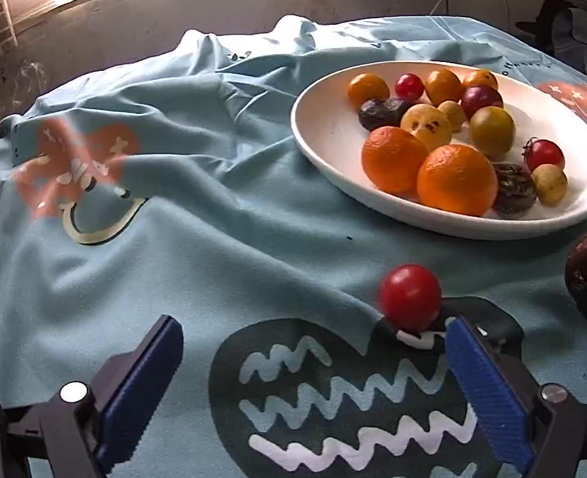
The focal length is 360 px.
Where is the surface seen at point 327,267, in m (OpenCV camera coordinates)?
(0.018, 0.015, 0.188)

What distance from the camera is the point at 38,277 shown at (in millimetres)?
188

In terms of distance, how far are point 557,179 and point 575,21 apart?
107.8 cm

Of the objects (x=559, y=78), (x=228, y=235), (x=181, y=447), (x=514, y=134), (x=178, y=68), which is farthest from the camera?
(x=178, y=68)

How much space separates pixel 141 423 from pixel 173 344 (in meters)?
0.029

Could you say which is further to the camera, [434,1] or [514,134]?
[434,1]

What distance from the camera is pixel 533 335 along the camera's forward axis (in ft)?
0.475

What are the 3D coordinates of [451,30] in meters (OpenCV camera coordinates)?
(0.275, -0.365, 0.517)

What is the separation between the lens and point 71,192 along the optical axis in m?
0.251

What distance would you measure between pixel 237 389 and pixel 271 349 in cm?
2.4

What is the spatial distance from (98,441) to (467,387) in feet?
0.317

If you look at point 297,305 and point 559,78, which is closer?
point 297,305

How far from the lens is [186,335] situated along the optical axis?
167 mm

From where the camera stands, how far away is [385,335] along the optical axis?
158 millimetres

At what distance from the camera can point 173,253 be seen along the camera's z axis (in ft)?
0.674

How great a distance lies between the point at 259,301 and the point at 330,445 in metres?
0.076

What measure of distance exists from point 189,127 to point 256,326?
0.666ft

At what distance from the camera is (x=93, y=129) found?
0.930 ft

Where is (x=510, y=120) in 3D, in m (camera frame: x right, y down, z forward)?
(0.163, -0.087, 0.227)

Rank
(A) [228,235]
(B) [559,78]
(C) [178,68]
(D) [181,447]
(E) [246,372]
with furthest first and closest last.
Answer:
(C) [178,68]
(B) [559,78]
(A) [228,235]
(E) [246,372]
(D) [181,447]

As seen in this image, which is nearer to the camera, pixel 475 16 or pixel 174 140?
pixel 174 140

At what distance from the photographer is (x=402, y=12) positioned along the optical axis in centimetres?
97.2

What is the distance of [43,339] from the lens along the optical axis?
166 millimetres
